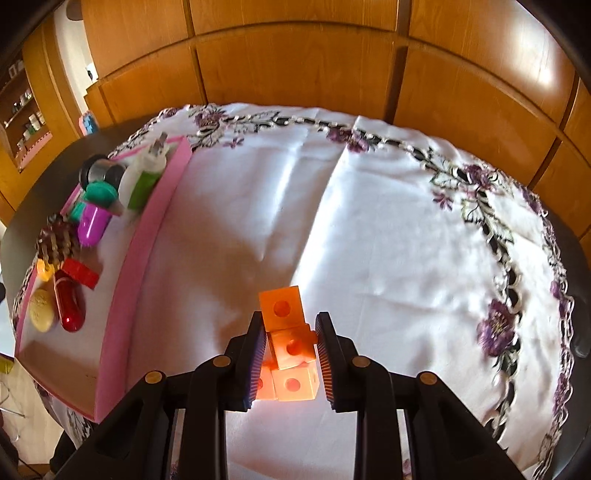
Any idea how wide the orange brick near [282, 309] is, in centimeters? Just about 2.0 cm.
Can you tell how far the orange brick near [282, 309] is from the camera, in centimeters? I'd say 11.1 cm.
